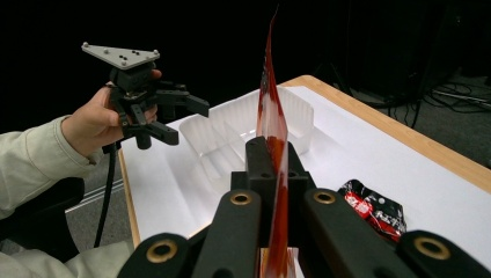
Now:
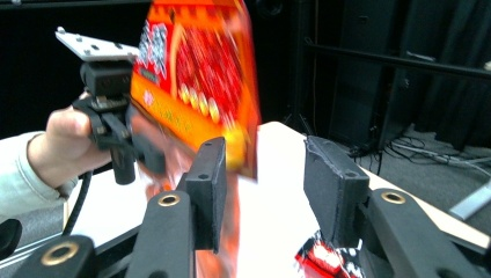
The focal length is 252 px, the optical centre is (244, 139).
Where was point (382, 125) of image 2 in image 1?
[423, 71]
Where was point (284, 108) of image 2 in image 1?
[314, 58]
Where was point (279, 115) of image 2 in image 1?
[309, 66]
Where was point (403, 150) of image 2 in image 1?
[445, 97]
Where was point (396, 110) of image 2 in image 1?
[441, 54]
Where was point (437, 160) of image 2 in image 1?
[484, 107]
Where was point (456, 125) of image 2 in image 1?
out of view
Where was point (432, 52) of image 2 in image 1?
out of view
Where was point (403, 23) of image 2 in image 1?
out of view
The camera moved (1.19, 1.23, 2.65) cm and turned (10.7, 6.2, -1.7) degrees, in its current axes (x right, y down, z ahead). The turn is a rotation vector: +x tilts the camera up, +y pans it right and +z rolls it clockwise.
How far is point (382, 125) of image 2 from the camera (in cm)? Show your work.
Match in image 1: (423, 71)
Lens distortion: small
Corrected for the turn = (423, 71) rotated by (-10.7, -6.2, 1.7) degrees = (381, 127)
Parallax in y = 127 − 125 = 2 px, too small to triangulate
Estimated depth ≈ 164.3 cm
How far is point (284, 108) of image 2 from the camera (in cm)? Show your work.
Match in image 1: (314, 58)
Lens distortion: small
Corrected for the turn = (314, 58) rotated by (-10.7, -6.2, 1.7) degrees = (285, 110)
Parallax in y = 110 − 108 = 2 px, too small to triangulate
Estimated depth ≈ 181.0 cm
